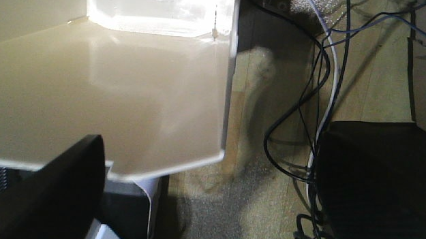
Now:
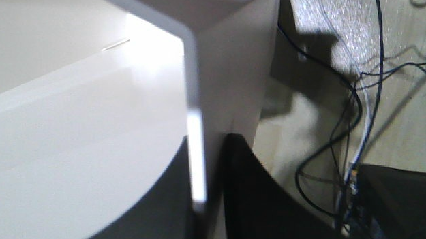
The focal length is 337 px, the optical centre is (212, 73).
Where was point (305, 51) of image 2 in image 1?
[264, 6]
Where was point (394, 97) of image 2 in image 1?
[363, 48]
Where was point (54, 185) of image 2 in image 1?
out of view
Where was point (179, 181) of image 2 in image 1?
on the gripper
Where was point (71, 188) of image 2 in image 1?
out of view
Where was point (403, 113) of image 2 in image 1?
[373, 63]
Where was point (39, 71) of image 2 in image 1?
out of view
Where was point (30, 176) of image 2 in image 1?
out of view
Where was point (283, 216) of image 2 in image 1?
on the gripper
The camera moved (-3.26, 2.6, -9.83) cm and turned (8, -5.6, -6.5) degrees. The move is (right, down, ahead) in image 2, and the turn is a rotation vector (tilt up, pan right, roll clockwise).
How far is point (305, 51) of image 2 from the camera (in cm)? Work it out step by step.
In image 1: (264, 6)
Lens distortion: small
Without the rotation = (264, 6) rotated by (-8, 5.6, 6.5) degrees = (302, 61)
Parallax in y = 61 − 51 = 10 px
Pixels from centre = 61 − 73 = -12 px
Depth = (focal length × move down − pixels from centre × move ahead) ÷ parallax = (337 × 2.6 − (-12) × (-9.83)) ÷ 10 = (876.2 − 117.96) ÷ 10 = 758.24 ÷ 10 = 75.8 cm
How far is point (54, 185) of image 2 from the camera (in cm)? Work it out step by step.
In image 1: out of view, so can't triangulate
Estimated depth ≈ 26.7 cm
